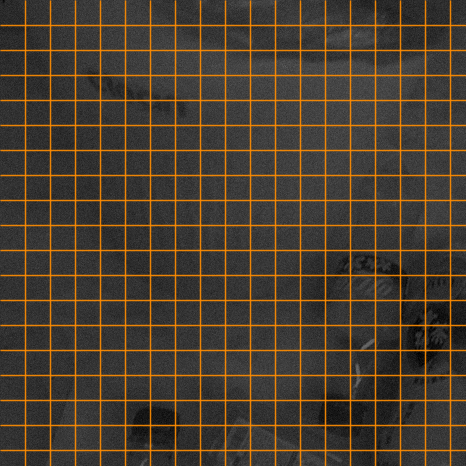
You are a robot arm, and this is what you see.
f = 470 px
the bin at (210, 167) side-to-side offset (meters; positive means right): -0.041
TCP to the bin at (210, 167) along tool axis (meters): 0.151
